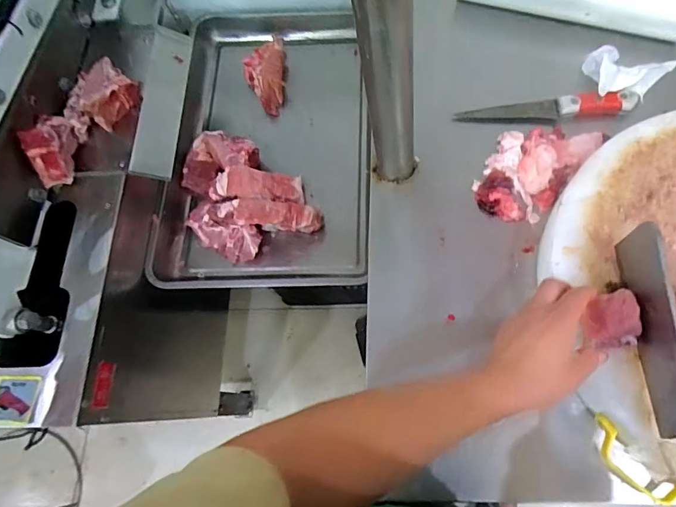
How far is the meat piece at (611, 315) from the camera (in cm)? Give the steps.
Endpoints: (618, 288), (618, 347)
Actual size: about 6.0 cm
Apparent size = 347 - 288 = 59 px
Focal length: about 440 px
Depth = focal length * actual size / apparent size = 440 * 6.0 / 59 = 44.7 cm
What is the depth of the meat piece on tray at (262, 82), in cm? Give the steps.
Endpoints: (274, 37), (278, 117)
Actual size: about 16.2 cm
Apparent size = sqrt((278 - 274)^2 + (117 - 37)^2) = 80 px
Depth = focal length * actual size / apparent size = 440 * 16.2 / 80 = 89.1 cm
